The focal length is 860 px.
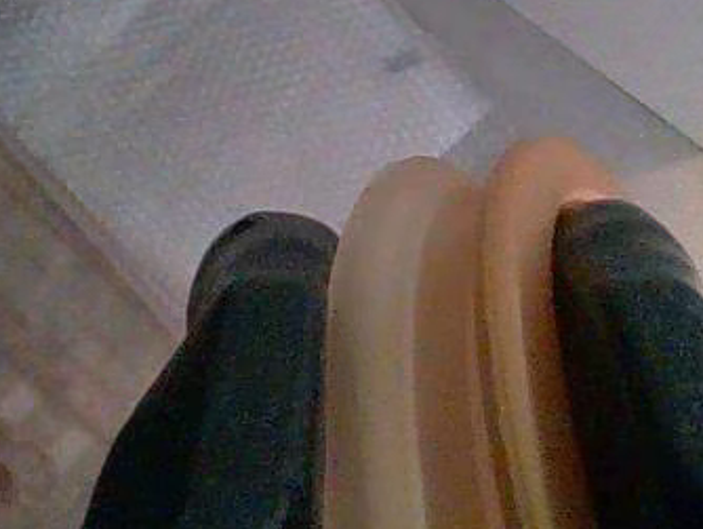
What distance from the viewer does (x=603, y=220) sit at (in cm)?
8.1

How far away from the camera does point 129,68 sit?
0.585 m

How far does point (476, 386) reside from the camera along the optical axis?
70mm

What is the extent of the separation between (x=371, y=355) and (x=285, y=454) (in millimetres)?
14

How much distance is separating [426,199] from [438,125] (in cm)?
51.0

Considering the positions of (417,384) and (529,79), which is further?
(529,79)

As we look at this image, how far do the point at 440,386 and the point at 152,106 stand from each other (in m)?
0.548

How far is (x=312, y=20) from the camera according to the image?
580 millimetres

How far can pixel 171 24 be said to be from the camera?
0.582 meters

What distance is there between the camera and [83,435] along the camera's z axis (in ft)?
2.033

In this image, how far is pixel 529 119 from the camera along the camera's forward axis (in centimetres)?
60.2

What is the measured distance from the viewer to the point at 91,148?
1.941 ft

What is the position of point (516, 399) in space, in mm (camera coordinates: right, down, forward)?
(13, 10, 68)

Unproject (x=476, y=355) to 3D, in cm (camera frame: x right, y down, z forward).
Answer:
(1.0, 0.7, 7.2)

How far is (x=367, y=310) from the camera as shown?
75mm

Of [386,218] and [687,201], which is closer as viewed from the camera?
[386,218]

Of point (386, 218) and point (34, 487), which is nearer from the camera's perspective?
point (386, 218)

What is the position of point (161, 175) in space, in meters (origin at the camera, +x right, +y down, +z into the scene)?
(-0.130, -0.061, 0.589)

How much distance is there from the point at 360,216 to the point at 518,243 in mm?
17

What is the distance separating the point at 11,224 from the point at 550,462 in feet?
1.954
